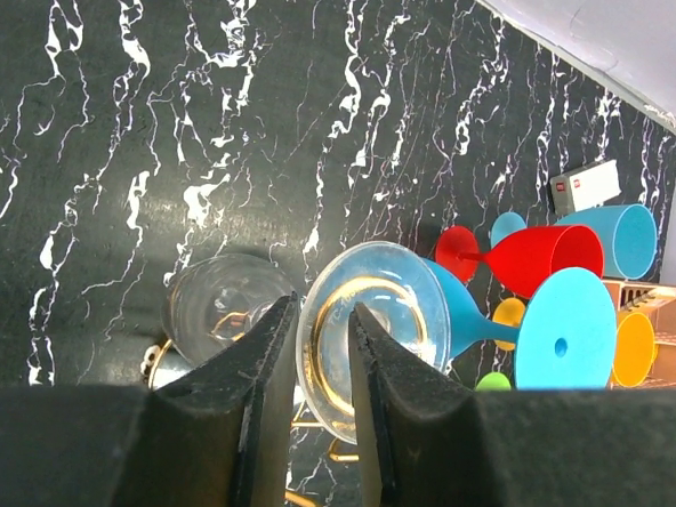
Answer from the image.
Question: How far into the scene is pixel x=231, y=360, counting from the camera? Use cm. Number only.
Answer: 9.1

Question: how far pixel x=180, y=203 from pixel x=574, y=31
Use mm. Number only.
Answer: 605

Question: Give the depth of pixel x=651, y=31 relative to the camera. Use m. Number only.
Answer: 0.625

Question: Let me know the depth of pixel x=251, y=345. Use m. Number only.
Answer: 0.100

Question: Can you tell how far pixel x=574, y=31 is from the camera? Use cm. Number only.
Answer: 64.4

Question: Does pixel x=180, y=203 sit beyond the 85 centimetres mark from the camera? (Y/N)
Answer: N

